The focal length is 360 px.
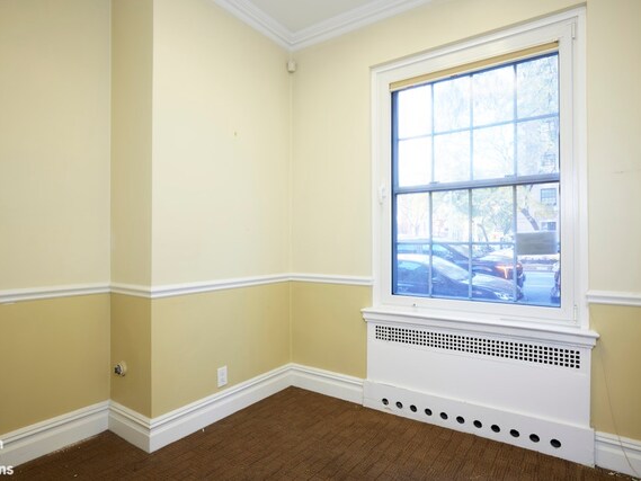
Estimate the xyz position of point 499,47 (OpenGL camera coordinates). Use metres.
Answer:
(1.15, 1.24, -2.29)

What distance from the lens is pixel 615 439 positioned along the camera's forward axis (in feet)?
6.30

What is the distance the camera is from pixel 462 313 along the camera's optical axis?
2414 mm

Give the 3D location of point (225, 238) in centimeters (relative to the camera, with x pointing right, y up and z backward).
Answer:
(-68, 2, -259)

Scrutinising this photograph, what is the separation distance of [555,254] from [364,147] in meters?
1.48

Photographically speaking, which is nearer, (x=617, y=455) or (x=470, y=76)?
(x=617, y=455)

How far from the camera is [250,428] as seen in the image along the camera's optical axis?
2390mm

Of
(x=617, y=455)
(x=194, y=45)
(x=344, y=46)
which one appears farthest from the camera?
(x=344, y=46)

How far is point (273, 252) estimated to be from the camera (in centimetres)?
301

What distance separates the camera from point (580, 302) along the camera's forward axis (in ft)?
6.70

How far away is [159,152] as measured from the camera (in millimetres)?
2201

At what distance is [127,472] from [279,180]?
2.21m

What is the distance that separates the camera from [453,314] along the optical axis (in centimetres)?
243

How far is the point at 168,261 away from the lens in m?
2.25

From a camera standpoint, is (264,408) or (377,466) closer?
(377,466)

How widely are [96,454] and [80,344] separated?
2.15 feet

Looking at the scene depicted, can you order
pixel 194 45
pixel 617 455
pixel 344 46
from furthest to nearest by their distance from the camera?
pixel 344 46
pixel 194 45
pixel 617 455

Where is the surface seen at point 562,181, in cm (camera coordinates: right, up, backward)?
(143, 34, -210)

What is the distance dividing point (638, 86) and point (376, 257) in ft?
5.86

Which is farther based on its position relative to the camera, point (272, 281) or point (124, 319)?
point (272, 281)

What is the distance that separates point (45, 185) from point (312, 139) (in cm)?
189

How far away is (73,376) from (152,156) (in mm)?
1456

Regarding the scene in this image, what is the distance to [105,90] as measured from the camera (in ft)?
7.93
